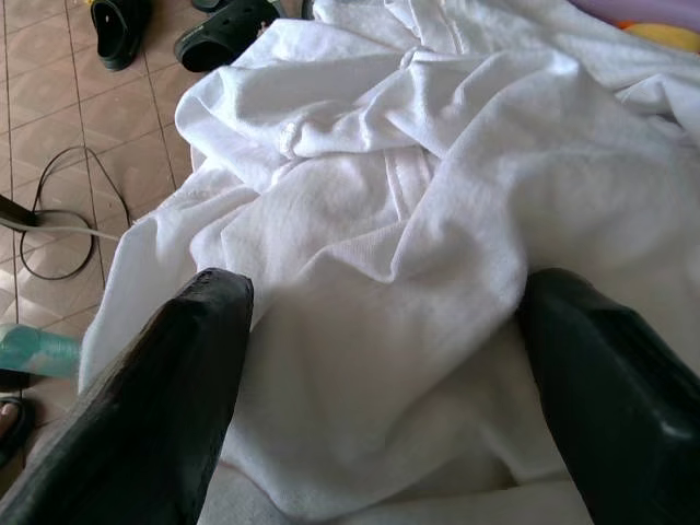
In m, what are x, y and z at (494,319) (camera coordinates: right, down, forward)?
(0.028, 0.012, 0.087)

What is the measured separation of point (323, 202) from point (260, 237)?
18 mm

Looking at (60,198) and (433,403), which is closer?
(433,403)

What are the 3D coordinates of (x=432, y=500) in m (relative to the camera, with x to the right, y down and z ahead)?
(0.016, 0.048, 0.088)

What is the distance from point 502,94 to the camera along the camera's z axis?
4.29 inches

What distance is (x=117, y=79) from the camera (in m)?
1.026

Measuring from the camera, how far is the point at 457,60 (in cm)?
13.6

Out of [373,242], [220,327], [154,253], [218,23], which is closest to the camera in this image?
[220,327]

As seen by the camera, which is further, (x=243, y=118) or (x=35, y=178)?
(x=35, y=178)

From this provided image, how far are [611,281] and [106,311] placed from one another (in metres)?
0.127

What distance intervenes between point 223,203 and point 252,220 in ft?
0.076

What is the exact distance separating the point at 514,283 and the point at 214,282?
0.058m

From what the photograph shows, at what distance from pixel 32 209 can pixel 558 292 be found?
1.125 m

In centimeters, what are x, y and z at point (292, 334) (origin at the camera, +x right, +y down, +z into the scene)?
(-1.3, 1.6, 9.5)

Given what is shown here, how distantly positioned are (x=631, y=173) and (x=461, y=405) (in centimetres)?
6.3

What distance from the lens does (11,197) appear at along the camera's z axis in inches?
37.72

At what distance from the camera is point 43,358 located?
74.2 cm

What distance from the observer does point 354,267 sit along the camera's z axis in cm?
9.8

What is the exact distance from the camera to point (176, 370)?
65mm

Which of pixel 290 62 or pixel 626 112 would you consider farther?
pixel 290 62

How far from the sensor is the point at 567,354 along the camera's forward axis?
77mm

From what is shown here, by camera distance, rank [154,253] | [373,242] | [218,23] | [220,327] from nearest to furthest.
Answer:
[220,327] < [373,242] < [154,253] < [218,23]

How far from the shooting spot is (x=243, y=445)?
0.289 ft
